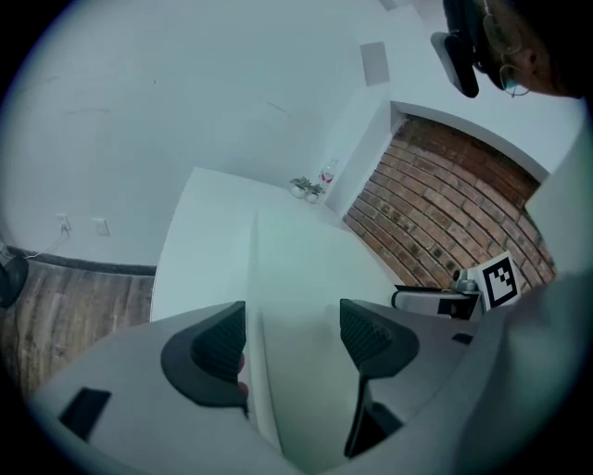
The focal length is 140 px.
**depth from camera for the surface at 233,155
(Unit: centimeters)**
50.0

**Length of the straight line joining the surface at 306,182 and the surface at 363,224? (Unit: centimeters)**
41.3

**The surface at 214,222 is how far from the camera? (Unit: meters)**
0.252

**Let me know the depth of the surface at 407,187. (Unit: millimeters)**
552

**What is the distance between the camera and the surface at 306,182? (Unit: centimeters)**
57.4

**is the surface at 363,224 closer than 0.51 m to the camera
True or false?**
false

